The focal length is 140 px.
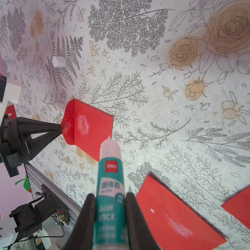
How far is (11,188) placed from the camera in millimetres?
673

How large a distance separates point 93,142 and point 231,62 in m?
0.24

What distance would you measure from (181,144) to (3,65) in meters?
0.78

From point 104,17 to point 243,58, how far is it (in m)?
0.18

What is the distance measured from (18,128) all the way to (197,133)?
0.27 m

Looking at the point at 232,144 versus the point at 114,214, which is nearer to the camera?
the point at 114,214

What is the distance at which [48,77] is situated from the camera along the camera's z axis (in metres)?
0.34

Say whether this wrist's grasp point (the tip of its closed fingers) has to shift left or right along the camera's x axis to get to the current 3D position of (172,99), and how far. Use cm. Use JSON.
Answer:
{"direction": "right", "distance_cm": 6.7}

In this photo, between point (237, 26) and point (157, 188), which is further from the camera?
point (157, 188)

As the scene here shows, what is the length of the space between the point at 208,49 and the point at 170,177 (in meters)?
0.15

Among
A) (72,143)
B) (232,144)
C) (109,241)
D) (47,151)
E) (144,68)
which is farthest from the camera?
(47,151)

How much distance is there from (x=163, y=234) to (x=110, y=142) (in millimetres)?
215

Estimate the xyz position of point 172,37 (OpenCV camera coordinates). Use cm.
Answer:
(5.2, -9.2, 16.3)

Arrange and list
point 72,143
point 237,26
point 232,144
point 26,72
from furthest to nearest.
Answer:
point 26,72 → point 72,143 → point 232,144 → point 237,26

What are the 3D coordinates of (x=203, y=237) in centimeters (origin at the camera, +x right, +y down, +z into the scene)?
(10.4, 14.1, 20.4)

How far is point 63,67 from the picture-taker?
28.8 centimetres

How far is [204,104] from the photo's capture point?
0.16 m

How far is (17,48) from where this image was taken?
40.7 centimetres

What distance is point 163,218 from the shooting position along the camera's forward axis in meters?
0.24

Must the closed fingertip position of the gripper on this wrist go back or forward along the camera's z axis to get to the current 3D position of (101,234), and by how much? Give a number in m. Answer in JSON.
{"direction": "back", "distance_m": 0.025}

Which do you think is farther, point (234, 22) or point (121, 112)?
point (121, 112)

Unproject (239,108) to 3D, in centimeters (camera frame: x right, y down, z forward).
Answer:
(10.8, -1.5, 14.7)

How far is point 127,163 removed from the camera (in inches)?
10.03

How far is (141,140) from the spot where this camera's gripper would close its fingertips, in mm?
136

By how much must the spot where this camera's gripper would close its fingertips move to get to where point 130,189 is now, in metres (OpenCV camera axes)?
(0.018, 0.064, 0.172)

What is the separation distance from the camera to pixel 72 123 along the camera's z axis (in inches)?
12.44

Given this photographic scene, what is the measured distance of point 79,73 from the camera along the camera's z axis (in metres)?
0.27
